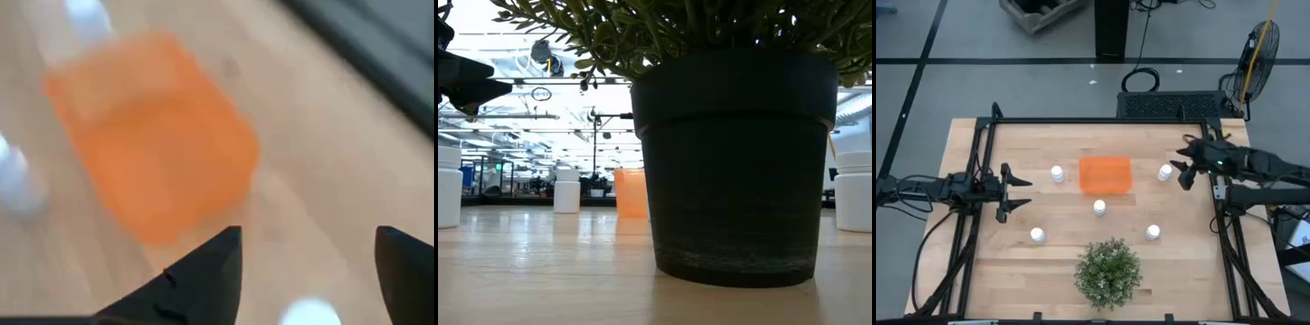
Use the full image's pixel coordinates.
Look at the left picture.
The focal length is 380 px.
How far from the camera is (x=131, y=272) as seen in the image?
1.042 feet

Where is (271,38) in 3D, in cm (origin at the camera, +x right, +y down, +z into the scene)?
(7.0, -15.7, 47.3)

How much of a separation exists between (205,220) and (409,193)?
19.5 cm

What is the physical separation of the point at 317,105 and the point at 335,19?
13.5 cm

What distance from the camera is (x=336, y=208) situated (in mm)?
334

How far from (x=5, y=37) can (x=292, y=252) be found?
43.3 centimetres

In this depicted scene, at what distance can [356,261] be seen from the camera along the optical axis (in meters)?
0.304

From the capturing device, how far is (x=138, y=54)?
462mm

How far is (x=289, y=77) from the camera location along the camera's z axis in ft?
1.422

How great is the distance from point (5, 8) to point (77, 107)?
0.706 feet

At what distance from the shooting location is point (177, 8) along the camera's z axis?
517 millimetres

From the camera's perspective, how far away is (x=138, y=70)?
45.5 cm

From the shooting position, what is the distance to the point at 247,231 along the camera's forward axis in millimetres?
329

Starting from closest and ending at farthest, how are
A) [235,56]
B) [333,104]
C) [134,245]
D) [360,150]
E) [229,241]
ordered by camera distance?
[229,241] → [134,245] → [360,150] → [333,104] → [235,56]

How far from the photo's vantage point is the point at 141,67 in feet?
1.498

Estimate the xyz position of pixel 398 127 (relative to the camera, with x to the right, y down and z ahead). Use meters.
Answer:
(0.196, -0.038, 0.381)

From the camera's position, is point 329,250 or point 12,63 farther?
point 12,63

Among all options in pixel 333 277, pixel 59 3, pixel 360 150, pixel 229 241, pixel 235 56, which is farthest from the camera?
pixel 59 3

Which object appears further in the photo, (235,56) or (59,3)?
(59,3)

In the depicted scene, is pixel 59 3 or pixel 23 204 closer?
pixel 23 204

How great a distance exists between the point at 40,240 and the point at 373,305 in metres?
0.284

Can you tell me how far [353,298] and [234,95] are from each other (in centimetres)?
24.7

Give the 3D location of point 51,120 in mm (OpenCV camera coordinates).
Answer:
(-169, -43, 418)
